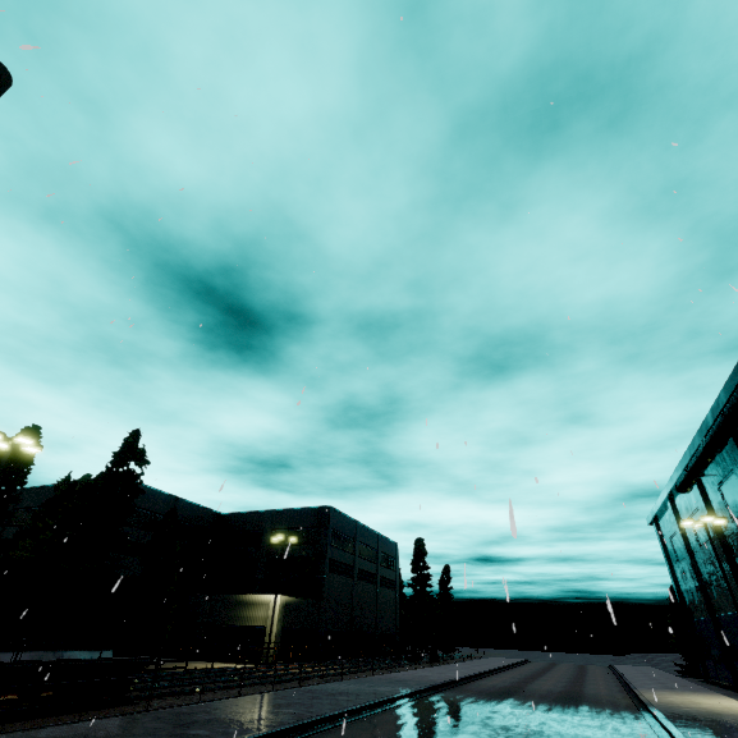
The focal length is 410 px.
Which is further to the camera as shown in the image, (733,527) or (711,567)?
(711,567)

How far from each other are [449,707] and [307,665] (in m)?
17.3

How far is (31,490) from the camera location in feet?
155

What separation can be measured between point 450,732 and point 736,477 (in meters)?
26.2

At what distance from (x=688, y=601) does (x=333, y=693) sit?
143ft

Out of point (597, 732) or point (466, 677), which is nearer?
point (597, 732)

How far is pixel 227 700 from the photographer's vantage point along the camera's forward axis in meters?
17.4

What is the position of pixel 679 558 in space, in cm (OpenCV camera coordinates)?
(3344, 2051, 4434)

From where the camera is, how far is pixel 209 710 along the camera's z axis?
1511 centimetres

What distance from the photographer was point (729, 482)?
28982 millimetres

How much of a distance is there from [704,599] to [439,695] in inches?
1159

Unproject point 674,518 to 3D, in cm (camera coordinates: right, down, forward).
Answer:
(3054, 1507, 4115)

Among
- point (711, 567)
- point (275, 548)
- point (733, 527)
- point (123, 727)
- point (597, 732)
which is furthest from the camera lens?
point (275, 548)

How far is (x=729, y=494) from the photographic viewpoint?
2933 cm

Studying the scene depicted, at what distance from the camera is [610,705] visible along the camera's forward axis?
901 inches

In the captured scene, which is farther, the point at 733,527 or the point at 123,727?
the point at 733,527

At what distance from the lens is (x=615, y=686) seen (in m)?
33.2

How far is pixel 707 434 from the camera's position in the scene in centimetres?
2661

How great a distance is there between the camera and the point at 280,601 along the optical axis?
3744 cm

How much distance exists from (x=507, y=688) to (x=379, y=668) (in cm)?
1096

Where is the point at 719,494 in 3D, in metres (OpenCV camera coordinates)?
(26.15, 9.44, 30.73)

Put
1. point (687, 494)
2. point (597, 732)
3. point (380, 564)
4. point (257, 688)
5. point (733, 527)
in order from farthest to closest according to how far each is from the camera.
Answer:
point (380, 564)
point (687, 494)
point (733, 527)
point (257, 688)
point (597, 732)

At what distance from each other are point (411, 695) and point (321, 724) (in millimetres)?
9796
